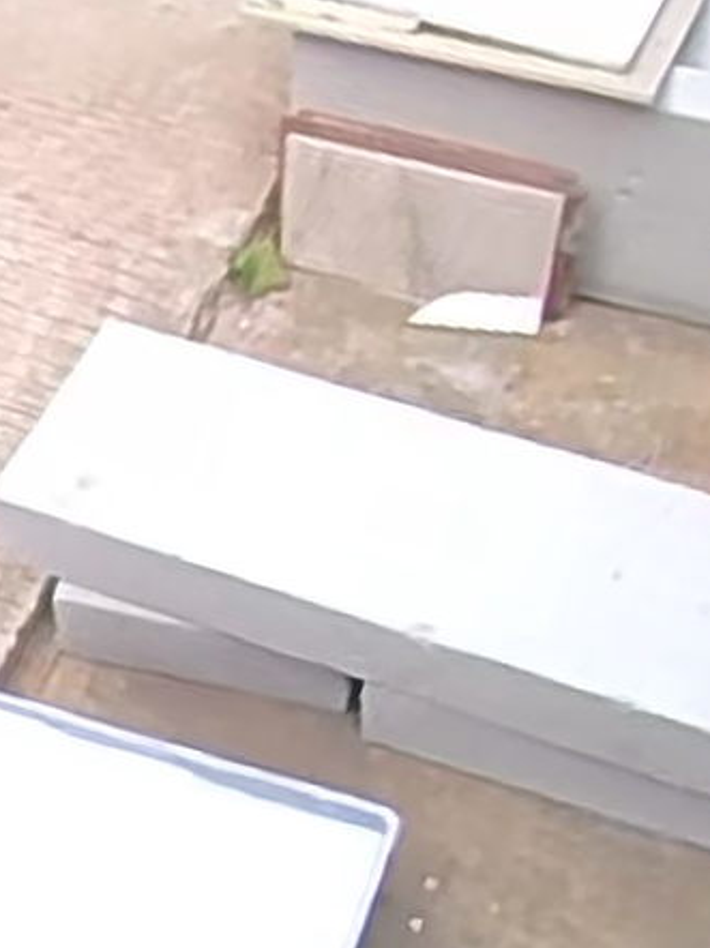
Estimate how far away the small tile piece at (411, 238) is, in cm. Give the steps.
Opposite edges: (279, 201), (569, 262)
Physical size ~ 26.4 cm
Apparent size = sqrt((569 - 279)**2 + (262 - 201)**2) = 296 px
Focal length ~ 1710 px
Distance = focal length * physical size / apparent size = 1710 * 26.4 / 296 = 152.5 cm
